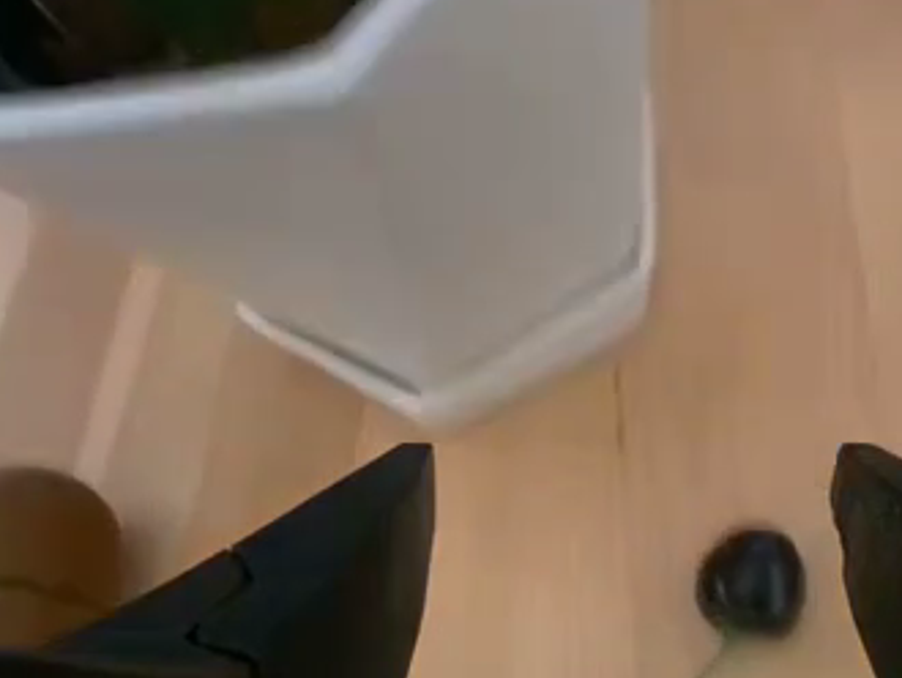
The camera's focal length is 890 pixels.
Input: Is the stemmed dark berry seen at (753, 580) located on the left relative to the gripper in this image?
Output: No
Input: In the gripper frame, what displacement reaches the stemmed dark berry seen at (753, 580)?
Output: 31 mm right, 61 mm down and 65 mm forward
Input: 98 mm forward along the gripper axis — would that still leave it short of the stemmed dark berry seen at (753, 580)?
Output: No
